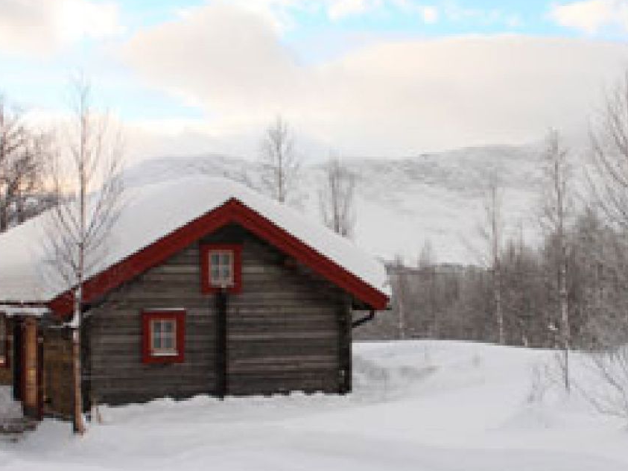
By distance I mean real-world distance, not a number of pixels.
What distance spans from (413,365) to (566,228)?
21.1 meters

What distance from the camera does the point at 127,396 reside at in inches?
687

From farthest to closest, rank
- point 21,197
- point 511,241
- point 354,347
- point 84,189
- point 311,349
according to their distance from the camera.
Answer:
point 511,241, point 21,197, point 354,347, point 311,349, point 84,189

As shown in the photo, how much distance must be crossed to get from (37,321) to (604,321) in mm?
11883

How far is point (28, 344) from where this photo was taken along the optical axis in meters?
19.6

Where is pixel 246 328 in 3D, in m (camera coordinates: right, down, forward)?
(-1.51, 2.08, 18.57)

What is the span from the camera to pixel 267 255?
1889 cm

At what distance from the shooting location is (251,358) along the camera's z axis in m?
18.5

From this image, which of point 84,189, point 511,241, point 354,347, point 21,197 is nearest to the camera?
point 84,189

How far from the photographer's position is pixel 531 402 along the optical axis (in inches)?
511

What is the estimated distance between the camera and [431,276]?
229 feet

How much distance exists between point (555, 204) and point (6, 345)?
19697 mm

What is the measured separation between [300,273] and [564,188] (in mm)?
13977

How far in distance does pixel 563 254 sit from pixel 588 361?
681 centimetres

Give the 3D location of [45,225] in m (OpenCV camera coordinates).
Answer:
(-5.91, -0.22, 18.51)

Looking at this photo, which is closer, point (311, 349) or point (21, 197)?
point (311, 349)

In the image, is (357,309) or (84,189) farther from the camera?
(357,309)

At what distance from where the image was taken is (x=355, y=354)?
2515 cm

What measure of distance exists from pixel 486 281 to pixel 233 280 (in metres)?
45.5

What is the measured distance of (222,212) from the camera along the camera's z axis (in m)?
18.0

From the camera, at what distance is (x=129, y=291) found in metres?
17.6

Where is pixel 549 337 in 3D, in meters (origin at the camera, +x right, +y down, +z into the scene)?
(13.86, 5.99, 47.80)

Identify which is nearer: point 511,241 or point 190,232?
point 190,232
